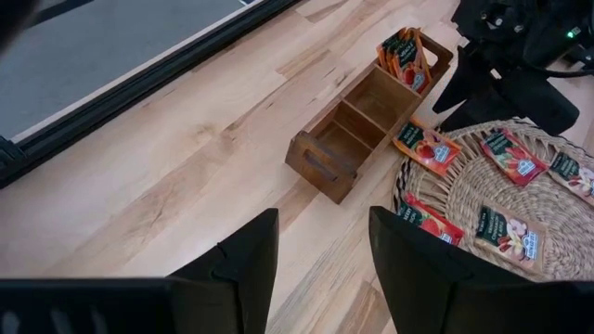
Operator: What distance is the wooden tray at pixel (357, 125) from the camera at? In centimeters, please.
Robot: 34.7 centimeters
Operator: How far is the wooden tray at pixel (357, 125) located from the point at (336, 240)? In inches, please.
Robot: 5.2 inches
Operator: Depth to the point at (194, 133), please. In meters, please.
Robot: 0.342 meters
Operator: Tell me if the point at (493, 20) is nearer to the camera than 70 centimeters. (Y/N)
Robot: Y
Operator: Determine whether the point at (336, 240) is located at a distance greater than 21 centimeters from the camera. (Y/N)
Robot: Y
